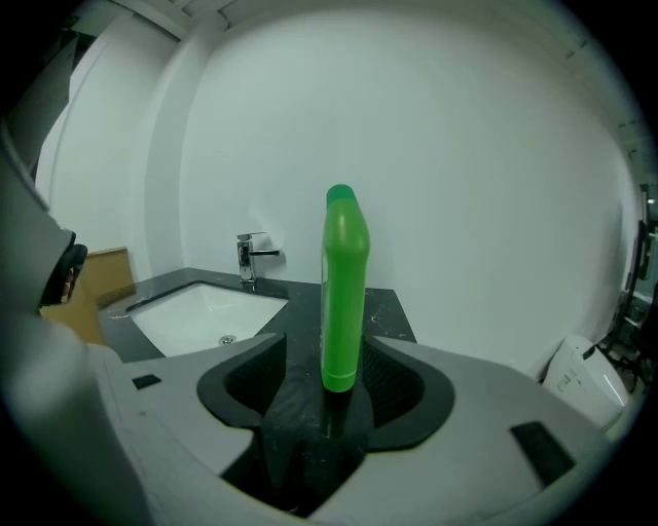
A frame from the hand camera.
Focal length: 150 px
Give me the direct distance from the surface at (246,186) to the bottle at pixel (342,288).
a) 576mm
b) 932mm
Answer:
a
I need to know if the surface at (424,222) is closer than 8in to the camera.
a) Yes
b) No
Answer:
b
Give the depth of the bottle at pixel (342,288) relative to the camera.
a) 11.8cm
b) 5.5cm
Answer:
a
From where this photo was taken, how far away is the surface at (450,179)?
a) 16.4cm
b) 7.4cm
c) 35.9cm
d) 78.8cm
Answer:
c
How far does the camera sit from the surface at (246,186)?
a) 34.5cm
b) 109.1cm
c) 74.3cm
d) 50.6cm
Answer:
d
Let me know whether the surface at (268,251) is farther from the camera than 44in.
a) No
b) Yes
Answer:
a
